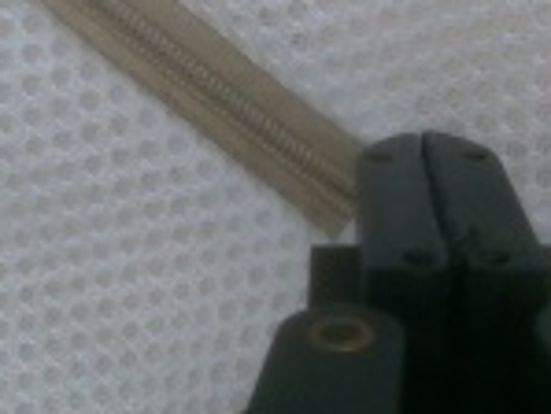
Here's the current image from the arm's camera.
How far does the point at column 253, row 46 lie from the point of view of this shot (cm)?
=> Depth: 11.7 cm.
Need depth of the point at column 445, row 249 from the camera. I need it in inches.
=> 2.9 in from the camera.
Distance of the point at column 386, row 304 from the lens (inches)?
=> About 2.9 in from the camera.
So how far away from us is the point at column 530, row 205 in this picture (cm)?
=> Somewhere near 9.7 cm.
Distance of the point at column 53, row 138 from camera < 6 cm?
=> No
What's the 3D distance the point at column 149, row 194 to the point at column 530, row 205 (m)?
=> About 0.055 m.
